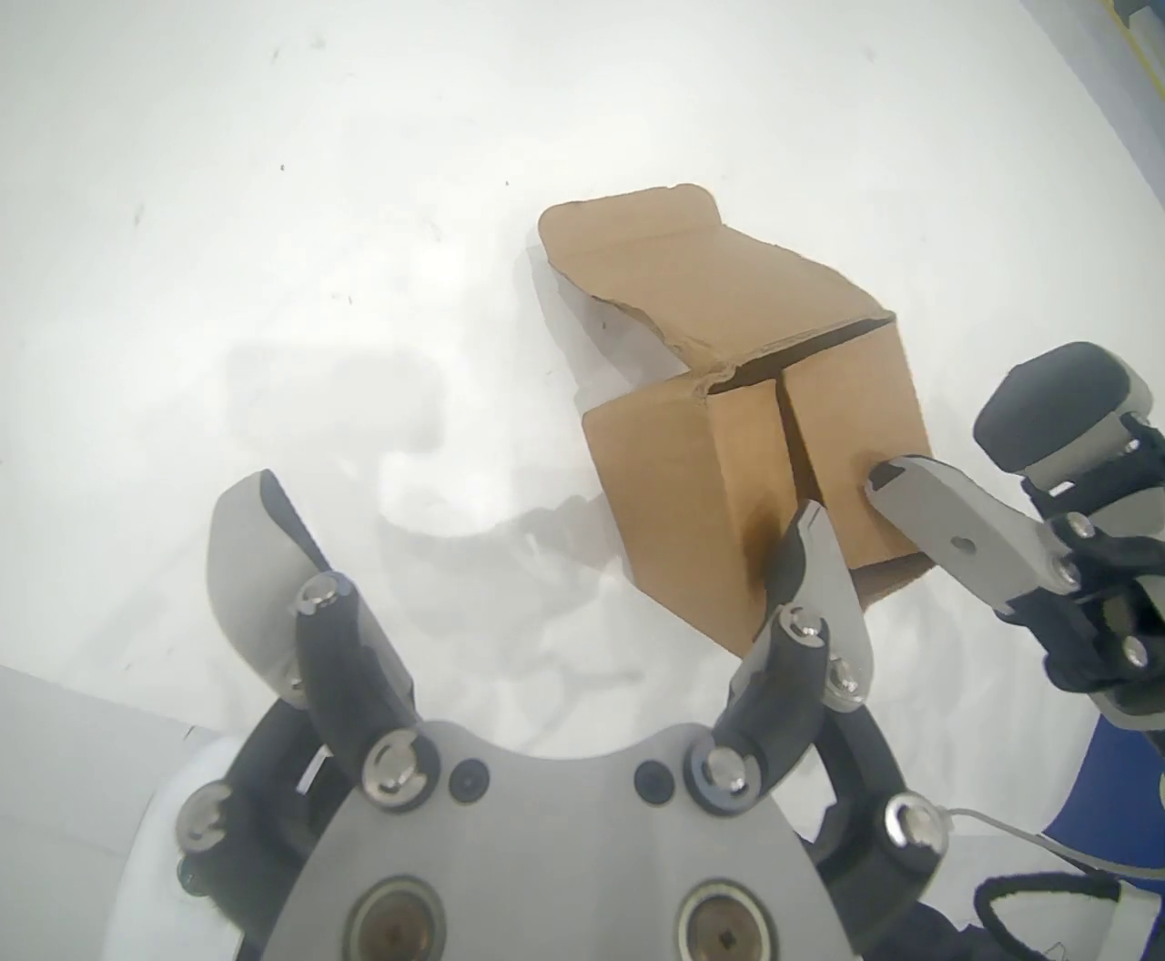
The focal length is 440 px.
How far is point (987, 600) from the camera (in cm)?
11.4
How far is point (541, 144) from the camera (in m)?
0.180
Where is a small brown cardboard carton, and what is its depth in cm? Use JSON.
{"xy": [795, 395], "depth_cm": 12.7}
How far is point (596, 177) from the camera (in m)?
0.187
